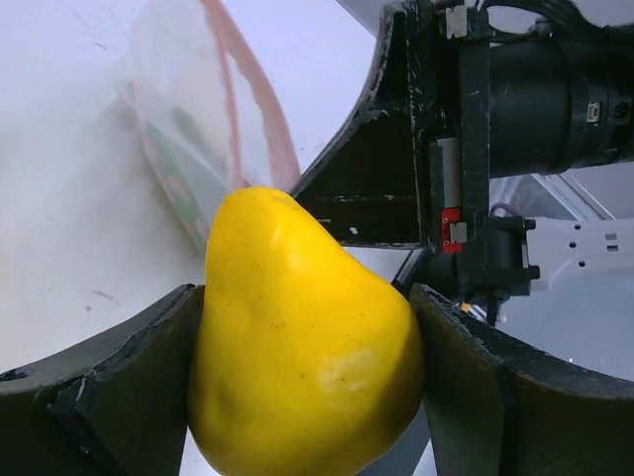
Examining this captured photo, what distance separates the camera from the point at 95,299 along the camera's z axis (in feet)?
1.264

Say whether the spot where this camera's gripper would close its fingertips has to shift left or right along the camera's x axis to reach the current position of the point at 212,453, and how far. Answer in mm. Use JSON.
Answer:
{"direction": "left", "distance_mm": 23}

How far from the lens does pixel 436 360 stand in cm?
11.8

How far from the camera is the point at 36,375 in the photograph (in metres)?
0.071

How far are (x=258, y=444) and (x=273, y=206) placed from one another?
0.215 feet

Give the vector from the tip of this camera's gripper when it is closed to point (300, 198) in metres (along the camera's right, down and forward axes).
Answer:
(-0.003, -0.041, 0.058)

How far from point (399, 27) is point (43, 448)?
0.169 meters

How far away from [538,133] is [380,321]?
0.360ft

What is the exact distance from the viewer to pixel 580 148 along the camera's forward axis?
17.4 cm

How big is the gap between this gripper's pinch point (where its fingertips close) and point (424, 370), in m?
0.046

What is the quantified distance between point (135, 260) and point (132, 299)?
38 millimetres

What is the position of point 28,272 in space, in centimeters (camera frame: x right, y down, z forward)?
(-25.7, 3.1, 37.0)

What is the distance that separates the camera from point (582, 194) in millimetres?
715

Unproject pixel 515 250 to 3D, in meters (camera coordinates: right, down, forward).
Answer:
(0.187, 0.013, 0.407)

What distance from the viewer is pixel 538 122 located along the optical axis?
17.0 cm

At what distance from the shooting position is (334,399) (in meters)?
0.107

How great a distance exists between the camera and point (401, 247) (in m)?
0.211

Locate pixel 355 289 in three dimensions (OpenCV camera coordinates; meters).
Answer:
(0.010, 0.015, 0.122)

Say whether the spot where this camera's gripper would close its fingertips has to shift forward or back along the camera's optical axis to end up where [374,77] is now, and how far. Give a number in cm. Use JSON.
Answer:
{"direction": "forward", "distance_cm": 2.4}

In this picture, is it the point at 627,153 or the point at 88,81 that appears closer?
the point at 627,153

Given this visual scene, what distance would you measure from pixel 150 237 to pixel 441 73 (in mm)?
338

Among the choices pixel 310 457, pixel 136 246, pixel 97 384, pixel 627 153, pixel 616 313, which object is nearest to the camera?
pixel 97 384

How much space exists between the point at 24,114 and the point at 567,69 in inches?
17.73

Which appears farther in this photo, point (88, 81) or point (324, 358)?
point (88, 81)

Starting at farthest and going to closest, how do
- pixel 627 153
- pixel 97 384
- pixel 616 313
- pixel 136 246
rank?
pixel 616 313
pixel 136 246
pixel 627 153
pixel 97 384

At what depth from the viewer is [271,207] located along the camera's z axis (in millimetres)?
128

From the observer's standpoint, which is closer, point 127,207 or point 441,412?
point 441,412
